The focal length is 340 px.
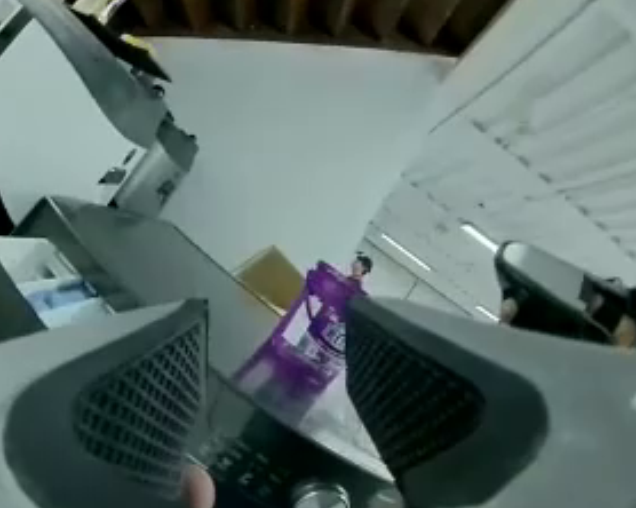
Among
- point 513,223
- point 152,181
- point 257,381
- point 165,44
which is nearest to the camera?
point 257,381

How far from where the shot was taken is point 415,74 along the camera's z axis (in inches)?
73.71

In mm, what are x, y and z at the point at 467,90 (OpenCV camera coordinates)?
(971, -962, 1916)

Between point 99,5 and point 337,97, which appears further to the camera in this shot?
point 337,97

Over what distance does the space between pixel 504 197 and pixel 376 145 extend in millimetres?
1995

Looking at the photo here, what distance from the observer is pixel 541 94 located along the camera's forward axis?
6.170 feet

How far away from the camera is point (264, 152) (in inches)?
73.66

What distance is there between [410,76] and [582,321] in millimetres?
2011

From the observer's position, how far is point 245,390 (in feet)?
1.240

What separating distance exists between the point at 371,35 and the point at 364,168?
0.807 m

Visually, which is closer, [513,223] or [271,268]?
[271,268]

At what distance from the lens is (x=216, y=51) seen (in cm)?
174.1

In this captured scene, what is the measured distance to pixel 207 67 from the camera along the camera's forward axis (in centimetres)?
175.5

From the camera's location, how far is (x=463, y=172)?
323.1cm

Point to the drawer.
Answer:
(28, 278)

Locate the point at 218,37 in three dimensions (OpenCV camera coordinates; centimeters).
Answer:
(-59.0, -124.3, 169.0)

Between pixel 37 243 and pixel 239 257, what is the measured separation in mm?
1638

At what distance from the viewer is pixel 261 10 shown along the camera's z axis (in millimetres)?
1604
